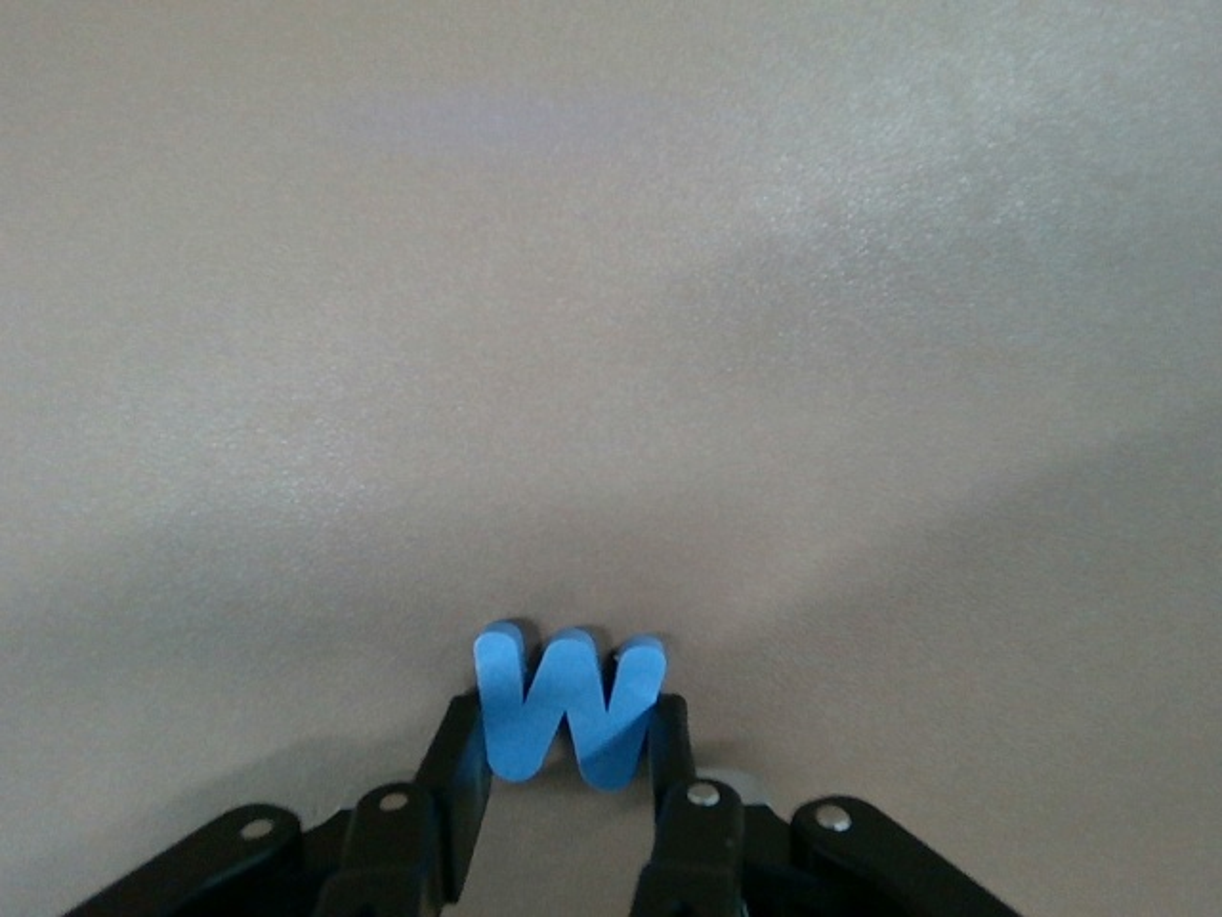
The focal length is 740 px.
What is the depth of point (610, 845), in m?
0.159
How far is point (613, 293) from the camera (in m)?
0.148
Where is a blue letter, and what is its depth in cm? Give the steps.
Pixel: (566, 688)
Endpoints: (482, 698), (648, 715)
Size in pixels = sqrt((648 - 482)^2 + (715 - 698)^2) = 167 px
True size ≈ 3.3 cm
Distance = focal length * true size / size in pixels = 740 * 3.3 / 167 = 14.6 cm
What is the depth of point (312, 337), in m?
0.151
